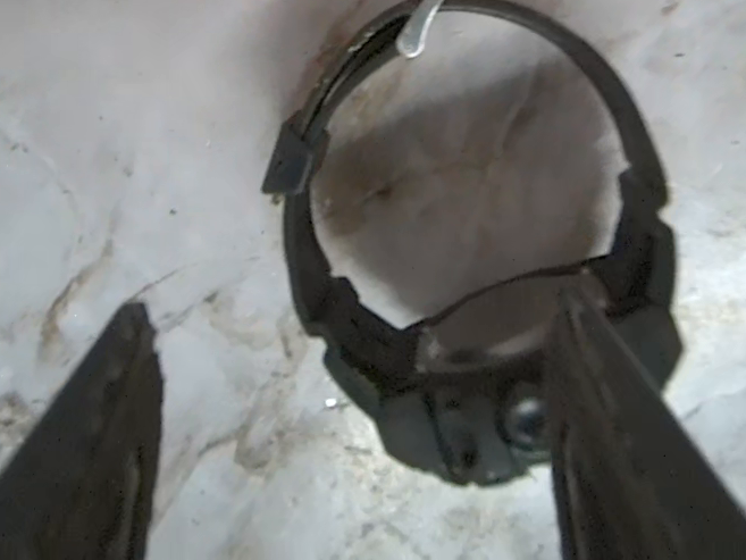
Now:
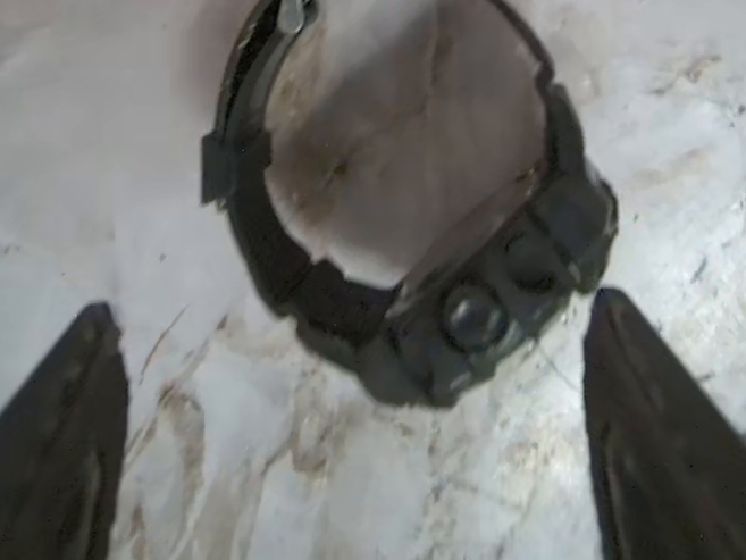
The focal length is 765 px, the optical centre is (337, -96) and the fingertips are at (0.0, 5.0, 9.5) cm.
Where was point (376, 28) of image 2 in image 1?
[467, 72]
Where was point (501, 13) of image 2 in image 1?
[610, 111]
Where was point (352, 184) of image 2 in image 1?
[390, 211]
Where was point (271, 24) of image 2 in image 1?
[389, 40]
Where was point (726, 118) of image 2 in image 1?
out of view
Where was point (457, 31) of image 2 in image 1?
[545, 104]
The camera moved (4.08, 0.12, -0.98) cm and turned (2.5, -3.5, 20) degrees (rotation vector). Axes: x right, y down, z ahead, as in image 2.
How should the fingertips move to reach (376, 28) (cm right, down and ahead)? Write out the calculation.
In image 1: (467, 72)
Lens distortion: small
With the camera's turn undone = (467, 72) rotated by (-2.5, 3.5, -20) degrees = (573, 45)
Parallax in x = 573 - 376 = 197 px
Pixels from centre = 573 - 337 = 236 px
Depth = (focal length * move right - pixels from centre * move ahead) / parallax = (765 * 4.08 - 236 * (-0.98)) / 197 = (3121.2 - (-231.28)) / 197 = 3352.48 / 197 = 17.0 cm
Right of the camera ≈ 0.9 cm
Down from the camera ≈ 2.6 cm
Offset = (right, down, depth) - fingertips = (0.9, 2.6, 17.0) - (0.0, 5.0, 9.5) = (0.9, -2.4, 7.5) cm
Would the fingertips close on that exact spot? no
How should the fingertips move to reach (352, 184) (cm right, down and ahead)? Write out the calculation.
In image 1: (390, 211)
Lens distortion: small
With the camera's turn undone = (390, 211) rotated by (-2.5, 3.5, -20) degrees = (549, 207)
Parallax in x = 549 - 352 = 197 px
Pixels from centre = 549 - 337 = 212 px
Depth = (focal length * move right - pixels from centre * move ahead) / parallax = (765 * 4.08 - 212 * (-0.98)) / 197 = (3121.2 - (-207.76)) / 197 = 3328.96 / 197 = 16.9 cm
Right of the camera ≈ 0.3 cm
Down from the camera ≈ 5.8 cm
Offset = (right, down, depth) - fingertips = (0.3, 5.8, 16.9) - (0.0, 5.0, 9.5) = (0.3, 0.8, 7.4) cm
Would the fingertips close on that exact spot? no
